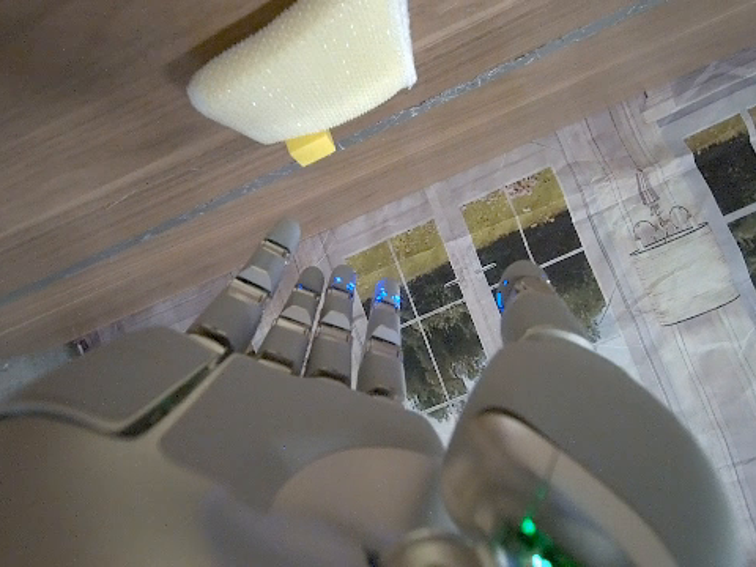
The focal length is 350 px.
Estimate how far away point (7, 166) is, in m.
0.17
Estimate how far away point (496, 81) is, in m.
0.29
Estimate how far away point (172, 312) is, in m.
0.55
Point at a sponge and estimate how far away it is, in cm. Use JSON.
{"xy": [307, 71], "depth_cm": 15.8}
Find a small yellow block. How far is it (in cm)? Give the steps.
Position in the image: (312, 145)
Endpoints: (290, 154), (333, 142)
Size in pixels = sqrt((333 - 290)^2 + (154 - 142)^2) = 45 px
True size ≈ 2.8 cm
Depth = focal length * true size / size in pixels = 350 * 2.8 / 45 = 21.8 cm
